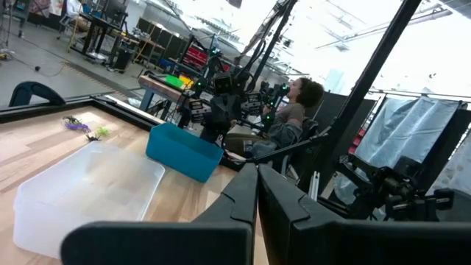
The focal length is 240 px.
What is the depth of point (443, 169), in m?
2.000
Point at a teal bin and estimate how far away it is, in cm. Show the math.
Pixel: (182, 151)
Edge pixels: (149, 135), (215, 167)
Size in the image = √((215 - 149)² + (167 - 135)²) = 73 px
Actual size ≈ 17.5 cm
Depth = focal length × actual size / size in the image = 240 × 17.5 / 73 = 57.5 cm
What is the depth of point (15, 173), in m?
0.340
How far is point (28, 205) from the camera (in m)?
0.239
